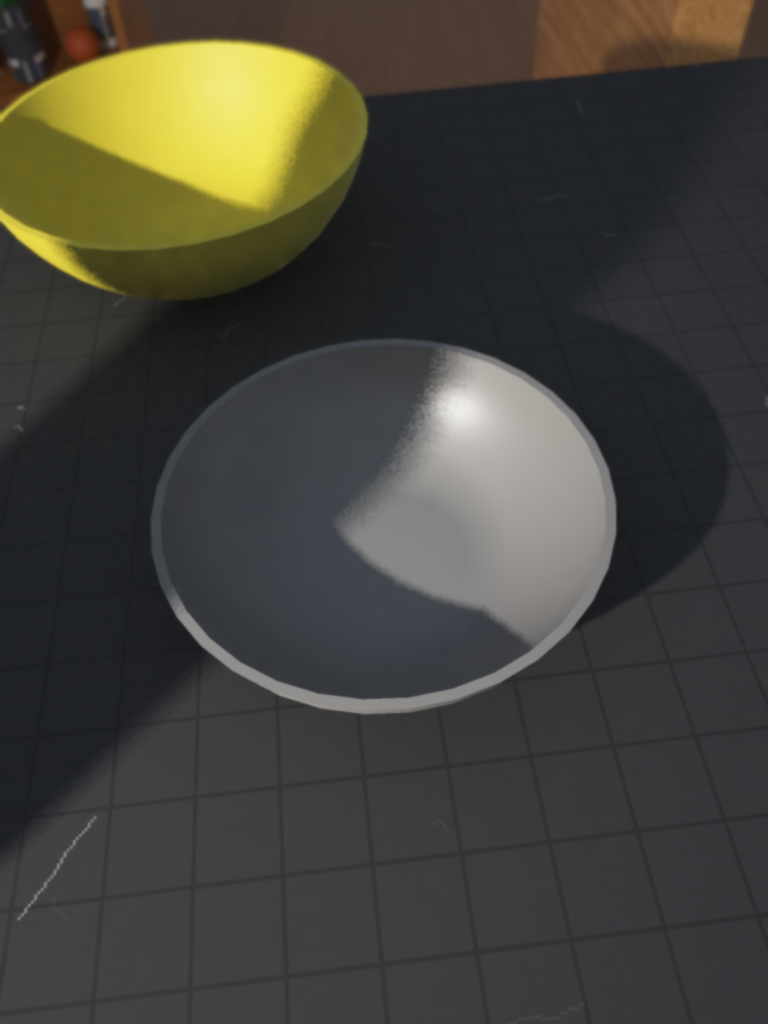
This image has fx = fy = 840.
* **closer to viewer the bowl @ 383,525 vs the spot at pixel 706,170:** bowl @ 383,525
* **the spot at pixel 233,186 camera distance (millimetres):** 421
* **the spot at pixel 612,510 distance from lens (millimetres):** 249
